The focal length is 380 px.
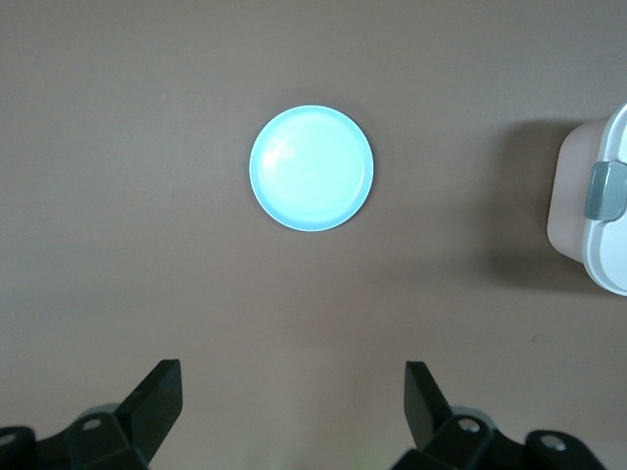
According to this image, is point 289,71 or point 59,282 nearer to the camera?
point 289,71

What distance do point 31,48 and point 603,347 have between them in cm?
100.7

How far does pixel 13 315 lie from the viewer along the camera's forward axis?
0.648 meters

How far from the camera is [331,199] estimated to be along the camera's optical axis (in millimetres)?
583

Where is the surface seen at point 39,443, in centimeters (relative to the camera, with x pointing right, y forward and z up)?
(-7.6, 10.4, -5.6)

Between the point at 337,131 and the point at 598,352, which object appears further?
the point at 598,352

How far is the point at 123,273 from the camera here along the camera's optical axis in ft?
2.051

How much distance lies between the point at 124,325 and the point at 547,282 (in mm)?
694

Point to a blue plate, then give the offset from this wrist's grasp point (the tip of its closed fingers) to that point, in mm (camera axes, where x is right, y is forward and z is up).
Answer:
(312, 169), offset (3, 413, 168)

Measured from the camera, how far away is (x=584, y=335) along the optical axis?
1.978 ft

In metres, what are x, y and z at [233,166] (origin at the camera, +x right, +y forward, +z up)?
(-0.128, 0.587, 0.112)

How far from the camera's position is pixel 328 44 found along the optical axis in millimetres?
550

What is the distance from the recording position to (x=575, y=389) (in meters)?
0.619

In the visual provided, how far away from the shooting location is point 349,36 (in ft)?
1.795

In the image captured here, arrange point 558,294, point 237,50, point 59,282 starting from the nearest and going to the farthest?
point 237,50 → point 558,294 → point 59,282

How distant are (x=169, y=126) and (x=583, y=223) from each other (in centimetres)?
58.2

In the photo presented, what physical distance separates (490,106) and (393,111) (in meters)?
0.141

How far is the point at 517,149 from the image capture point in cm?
56.1
